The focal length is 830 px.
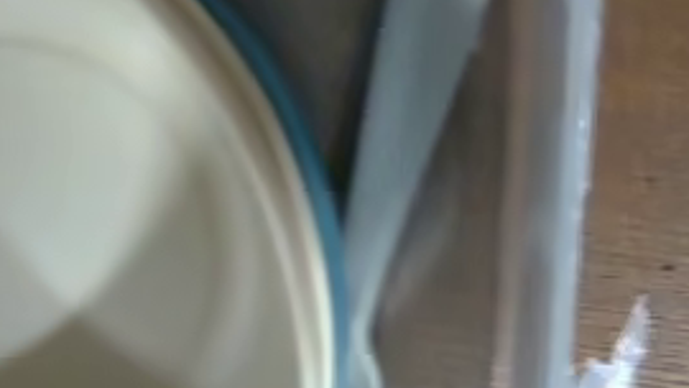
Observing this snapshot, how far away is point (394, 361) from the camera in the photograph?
0.22m

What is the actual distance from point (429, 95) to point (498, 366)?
0.239 feet

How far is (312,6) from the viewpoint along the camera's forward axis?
0.20m

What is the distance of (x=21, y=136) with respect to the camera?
191 millimetres

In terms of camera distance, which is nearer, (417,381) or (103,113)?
(103,113)

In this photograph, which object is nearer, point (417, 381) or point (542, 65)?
point (542, 65)

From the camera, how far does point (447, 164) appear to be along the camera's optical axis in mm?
204

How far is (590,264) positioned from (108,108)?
0.392 ft

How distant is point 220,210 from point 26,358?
0.07 meters

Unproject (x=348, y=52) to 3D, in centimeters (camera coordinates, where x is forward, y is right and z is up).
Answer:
(20.3, 0.1, 3.5)

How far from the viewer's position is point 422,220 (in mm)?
209

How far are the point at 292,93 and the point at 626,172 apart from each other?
0.277ft

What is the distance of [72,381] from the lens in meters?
0.20

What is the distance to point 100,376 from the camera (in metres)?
0.20

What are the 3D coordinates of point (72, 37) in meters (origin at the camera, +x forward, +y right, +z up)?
(0.177, -0.056, 0.033)

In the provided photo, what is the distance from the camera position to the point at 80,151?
18.8cm

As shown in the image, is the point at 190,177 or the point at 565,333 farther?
the point at 565,333
